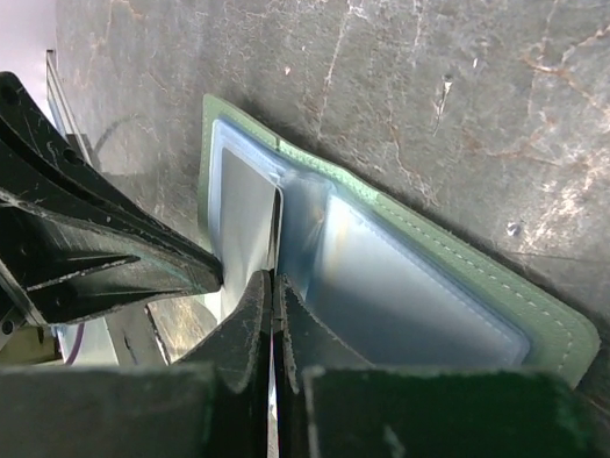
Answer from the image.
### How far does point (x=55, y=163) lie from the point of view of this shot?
17.6 centimeters

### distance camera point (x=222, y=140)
18.8 centimeters

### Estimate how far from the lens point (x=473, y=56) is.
9.8 centimeters

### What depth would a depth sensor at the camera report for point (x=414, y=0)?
10.9 centimeters

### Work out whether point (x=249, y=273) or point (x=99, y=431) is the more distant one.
point (x=249, y=273)

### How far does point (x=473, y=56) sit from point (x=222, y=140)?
11.3 centimeters

